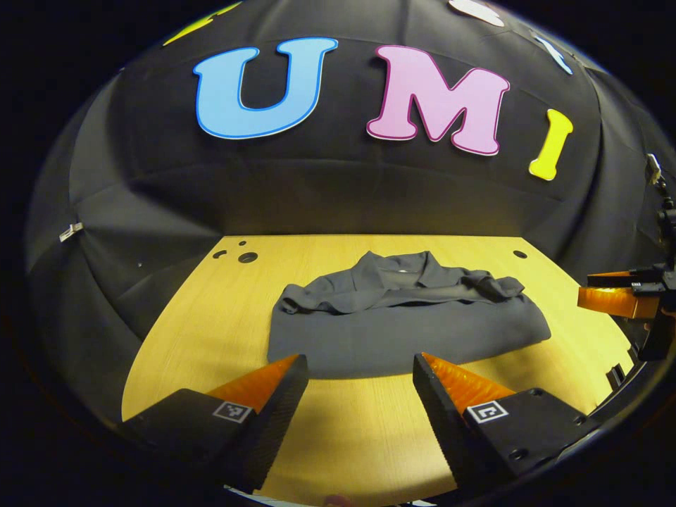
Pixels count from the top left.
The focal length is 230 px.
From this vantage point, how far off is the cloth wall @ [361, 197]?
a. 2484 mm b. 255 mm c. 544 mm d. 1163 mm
c.
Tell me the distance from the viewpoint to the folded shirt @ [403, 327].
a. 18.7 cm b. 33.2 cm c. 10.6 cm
b.
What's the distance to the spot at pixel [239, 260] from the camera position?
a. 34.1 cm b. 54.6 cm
b.
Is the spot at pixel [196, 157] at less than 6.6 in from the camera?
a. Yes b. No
b.
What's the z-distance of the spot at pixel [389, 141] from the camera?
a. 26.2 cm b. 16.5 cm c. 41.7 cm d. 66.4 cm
c.
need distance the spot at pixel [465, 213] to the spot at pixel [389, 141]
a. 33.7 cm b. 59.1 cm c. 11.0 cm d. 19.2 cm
a.
